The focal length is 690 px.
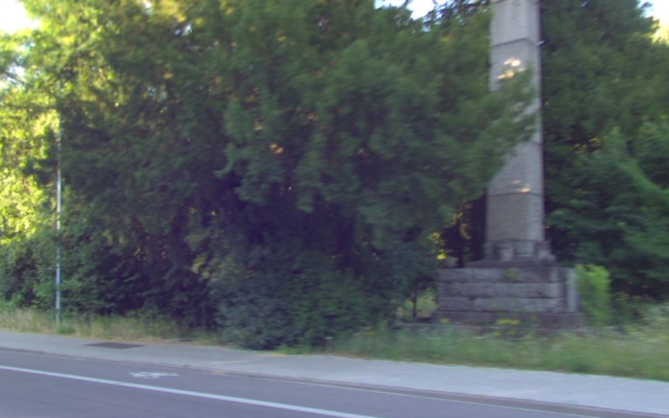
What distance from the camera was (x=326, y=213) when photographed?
16.0 meters

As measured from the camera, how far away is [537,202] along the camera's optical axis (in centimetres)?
1946

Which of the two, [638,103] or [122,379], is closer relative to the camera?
[122,379]

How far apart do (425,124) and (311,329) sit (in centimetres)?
485

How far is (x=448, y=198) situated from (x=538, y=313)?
3.90 m

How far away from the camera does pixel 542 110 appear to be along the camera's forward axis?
46.4 feet

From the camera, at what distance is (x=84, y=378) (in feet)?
37.3

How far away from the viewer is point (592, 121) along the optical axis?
65.6 feet

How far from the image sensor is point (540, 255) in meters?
19.0

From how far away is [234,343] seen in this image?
16.9 meters

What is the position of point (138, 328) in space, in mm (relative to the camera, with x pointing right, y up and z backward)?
(-5613, -3315, -18996)

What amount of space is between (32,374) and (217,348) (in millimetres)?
5545

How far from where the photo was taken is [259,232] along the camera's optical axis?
1663 cm

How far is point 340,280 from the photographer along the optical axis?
52.8 ft

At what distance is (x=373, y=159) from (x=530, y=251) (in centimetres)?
505

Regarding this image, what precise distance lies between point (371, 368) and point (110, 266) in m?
11.3

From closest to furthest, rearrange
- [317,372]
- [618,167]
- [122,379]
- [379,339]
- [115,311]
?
[122,379] < [317,372] < [379,339] < [618,167] < [115,311]

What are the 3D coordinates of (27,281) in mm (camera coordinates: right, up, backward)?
(-12261, -2769, -26026)

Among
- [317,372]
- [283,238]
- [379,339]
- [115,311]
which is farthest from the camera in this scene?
[115,311]

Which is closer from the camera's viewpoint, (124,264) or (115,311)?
(124,264)

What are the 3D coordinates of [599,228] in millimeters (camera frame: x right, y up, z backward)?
(6912, -565, -19798)

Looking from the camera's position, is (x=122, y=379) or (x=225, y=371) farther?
(x=225, y=371)

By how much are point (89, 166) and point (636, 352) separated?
1122 cm
